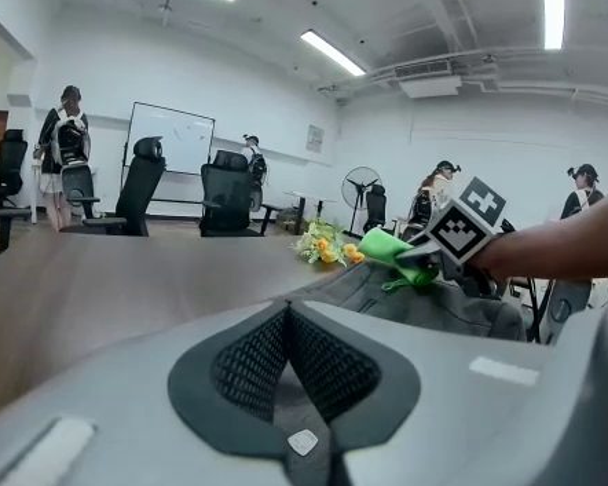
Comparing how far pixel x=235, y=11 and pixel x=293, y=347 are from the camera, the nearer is pixel x=293, y=347.
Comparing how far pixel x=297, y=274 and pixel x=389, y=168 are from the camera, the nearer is pixel x=297, y=274.
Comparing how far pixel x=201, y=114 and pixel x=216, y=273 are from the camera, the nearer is pixel x=216, y=273.
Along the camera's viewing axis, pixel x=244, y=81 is 268 cm out.
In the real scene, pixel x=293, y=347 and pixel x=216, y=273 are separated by 37 cm, point to point.
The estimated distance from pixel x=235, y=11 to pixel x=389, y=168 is 365 cm.
